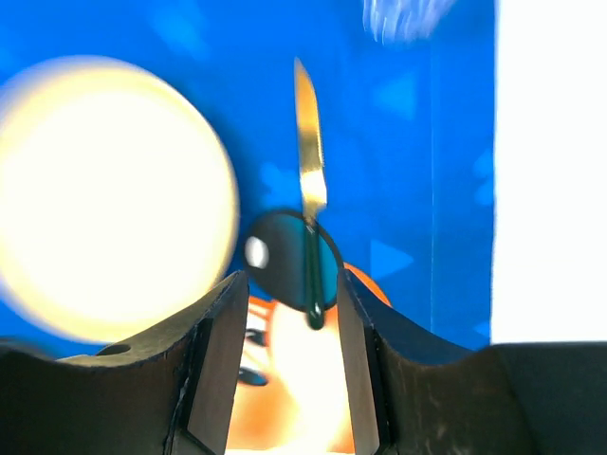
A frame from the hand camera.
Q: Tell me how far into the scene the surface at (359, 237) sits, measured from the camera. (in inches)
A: 11.1
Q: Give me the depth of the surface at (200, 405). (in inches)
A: 3.0
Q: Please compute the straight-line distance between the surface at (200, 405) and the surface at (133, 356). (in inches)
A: 0.7
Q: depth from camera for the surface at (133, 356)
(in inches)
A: 2.7
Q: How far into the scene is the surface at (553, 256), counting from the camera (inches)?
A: 10.7
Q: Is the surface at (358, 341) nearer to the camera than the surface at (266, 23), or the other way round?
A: surface at (358, 341)
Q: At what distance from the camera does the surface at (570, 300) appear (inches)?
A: 10.8
